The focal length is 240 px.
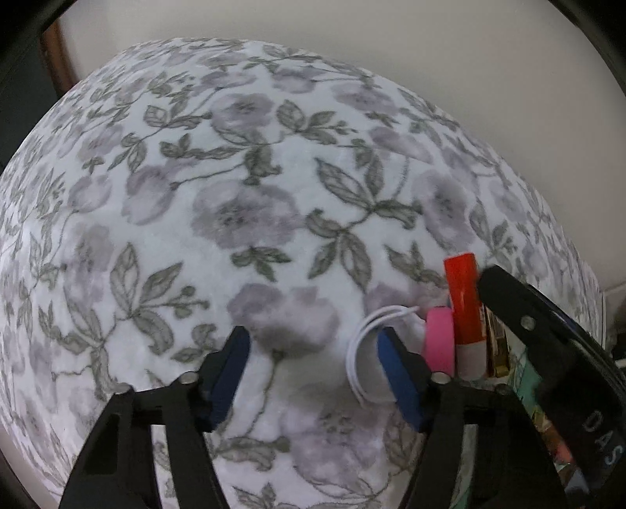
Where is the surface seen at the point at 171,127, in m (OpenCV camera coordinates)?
(-0.129, -0.130, 0.165)

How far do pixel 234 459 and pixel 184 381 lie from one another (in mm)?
86

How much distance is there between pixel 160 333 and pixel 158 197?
0.096 m

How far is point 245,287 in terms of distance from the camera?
13.7cm

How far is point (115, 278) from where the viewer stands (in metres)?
0.123

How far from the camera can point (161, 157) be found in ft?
0.507

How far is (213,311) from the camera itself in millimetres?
130

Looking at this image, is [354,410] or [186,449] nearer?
[186,449]

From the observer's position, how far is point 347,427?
12.1 centimetres

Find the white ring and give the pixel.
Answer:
(358, 352)

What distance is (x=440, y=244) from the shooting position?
0.554ft

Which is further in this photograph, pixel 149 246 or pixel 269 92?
pixel 269 92

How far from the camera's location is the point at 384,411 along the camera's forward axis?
0.127 metres

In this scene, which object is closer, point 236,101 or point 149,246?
point 149,246

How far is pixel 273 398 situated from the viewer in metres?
0.121

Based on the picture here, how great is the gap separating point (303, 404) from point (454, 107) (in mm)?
387

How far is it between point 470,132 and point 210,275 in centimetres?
35.0

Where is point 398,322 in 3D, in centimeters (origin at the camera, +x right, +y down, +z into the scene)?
(5.5, 3.4, 14.4)
